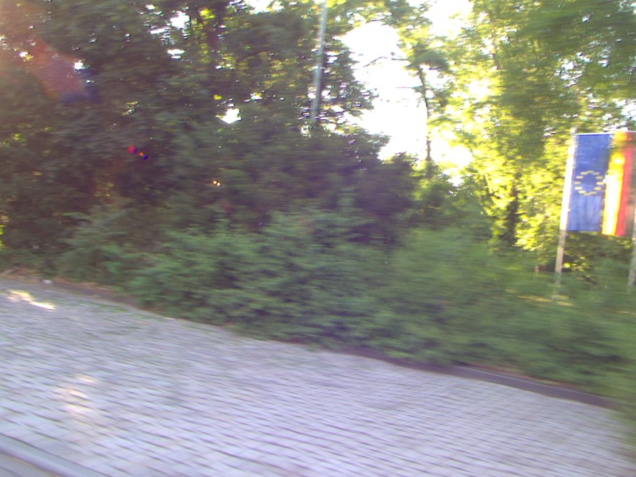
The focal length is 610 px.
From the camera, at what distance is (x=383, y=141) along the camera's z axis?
11.1 metres

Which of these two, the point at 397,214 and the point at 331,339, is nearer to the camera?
the point at 331,339

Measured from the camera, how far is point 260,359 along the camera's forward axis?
312 inches

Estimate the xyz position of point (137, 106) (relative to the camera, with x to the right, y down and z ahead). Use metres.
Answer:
(-3.74, -2.62, 13.04)

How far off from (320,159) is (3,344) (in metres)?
5.49

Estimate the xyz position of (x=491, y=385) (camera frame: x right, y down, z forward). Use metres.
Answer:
(2.16, 1.76, 7.44)

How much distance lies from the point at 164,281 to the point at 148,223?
4249 mm

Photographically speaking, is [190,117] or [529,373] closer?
[529,373]

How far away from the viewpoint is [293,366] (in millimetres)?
7669

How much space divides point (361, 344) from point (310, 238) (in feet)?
6.43

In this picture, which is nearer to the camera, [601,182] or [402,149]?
[402,149]

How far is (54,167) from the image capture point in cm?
1480

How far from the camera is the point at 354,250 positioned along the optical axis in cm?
962

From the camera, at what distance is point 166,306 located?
11190 mm

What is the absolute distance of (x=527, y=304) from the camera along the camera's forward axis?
30.3 ft

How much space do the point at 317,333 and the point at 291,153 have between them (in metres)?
3.35

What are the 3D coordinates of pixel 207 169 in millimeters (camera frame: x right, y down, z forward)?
(-2055, -1224, 11606)

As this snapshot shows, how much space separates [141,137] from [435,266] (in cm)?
731

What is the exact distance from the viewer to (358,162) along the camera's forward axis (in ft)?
37.8

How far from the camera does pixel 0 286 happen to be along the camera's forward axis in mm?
13286

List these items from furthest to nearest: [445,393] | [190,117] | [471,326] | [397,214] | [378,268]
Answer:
[190,117]
[397,214]
[378,268]
[471,326]
[445,393]

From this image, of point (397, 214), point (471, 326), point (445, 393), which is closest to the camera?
point (445, 393)

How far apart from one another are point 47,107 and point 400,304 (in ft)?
35.7
